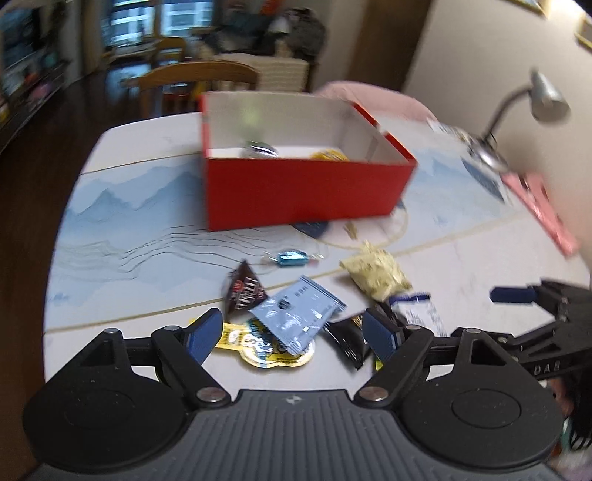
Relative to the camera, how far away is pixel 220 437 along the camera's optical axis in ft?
0.148

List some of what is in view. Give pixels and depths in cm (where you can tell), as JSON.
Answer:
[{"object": "wooden chair", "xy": [196, 72], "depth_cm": 81.7}, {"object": "dark triangular packet", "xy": [242, 291], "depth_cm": 25.7}, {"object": "desk lamp", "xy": [547, 101]}, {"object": "light blue packet", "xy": [298, 313], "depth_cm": 26.1}, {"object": "blue wrapped candy", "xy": [291, 258], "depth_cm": 32.4}, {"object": "red box", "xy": [303, 192], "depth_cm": 33.3}]

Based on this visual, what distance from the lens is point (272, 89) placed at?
1.871 metres

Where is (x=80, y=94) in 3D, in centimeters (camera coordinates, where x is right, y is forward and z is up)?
(-282.1, 243.0, 202.2)

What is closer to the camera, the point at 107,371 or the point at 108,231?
the point at 107,371

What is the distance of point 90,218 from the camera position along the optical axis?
0.317 metres

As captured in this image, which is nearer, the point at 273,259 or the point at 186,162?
the point at 273,259

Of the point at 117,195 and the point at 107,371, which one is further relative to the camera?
the point at 117,195

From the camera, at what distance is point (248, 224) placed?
0.350 m

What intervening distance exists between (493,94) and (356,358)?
47.31 inches

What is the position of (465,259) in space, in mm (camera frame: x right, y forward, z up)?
(290, 400, -21)

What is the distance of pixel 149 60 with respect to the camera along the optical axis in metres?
2.479

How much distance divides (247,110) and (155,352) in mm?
440

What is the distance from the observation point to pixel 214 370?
233 mm

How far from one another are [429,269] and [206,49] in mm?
2625

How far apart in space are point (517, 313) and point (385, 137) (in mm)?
372

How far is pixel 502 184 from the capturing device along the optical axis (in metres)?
0.669

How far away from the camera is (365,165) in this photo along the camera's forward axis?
0.318 metres
